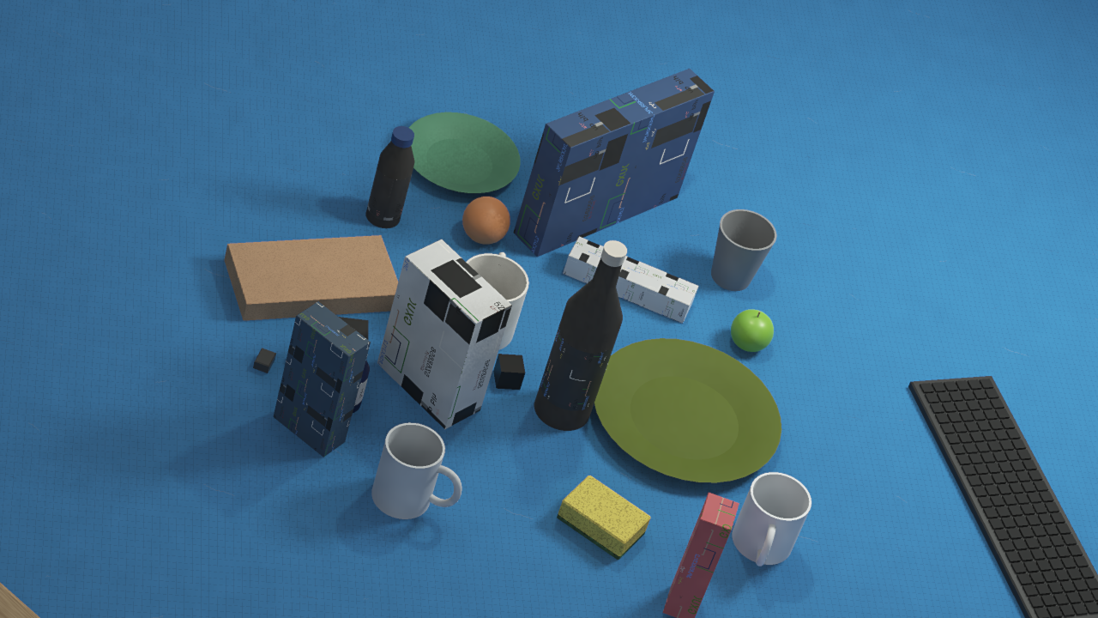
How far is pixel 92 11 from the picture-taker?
3969mm

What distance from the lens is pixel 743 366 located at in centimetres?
371.6

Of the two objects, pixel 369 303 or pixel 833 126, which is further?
pixel 833 126

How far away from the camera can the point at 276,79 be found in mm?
3954

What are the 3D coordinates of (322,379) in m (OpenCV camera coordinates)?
(-0.283, 0.088, 3.381)

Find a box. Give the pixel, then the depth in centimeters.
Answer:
(701, 556), 331.4 centimeters

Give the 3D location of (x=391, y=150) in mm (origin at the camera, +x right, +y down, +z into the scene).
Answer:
(-215, -216, 3698)

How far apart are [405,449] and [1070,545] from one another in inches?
35.91

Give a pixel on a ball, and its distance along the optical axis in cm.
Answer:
[485, 220], 375.7 cm

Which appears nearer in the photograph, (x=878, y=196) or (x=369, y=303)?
(x=369, y=303)

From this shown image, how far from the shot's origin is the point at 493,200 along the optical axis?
3.774 meters

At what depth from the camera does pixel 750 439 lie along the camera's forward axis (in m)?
3.637

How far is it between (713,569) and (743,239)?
688 millimetres

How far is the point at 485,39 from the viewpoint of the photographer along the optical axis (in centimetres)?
412.9

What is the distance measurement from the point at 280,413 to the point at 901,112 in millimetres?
1256

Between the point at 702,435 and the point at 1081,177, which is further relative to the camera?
the point at 1081,177

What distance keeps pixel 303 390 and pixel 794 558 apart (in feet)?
2.210

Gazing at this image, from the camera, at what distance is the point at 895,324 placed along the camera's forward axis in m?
3.880

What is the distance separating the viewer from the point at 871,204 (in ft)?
13.312
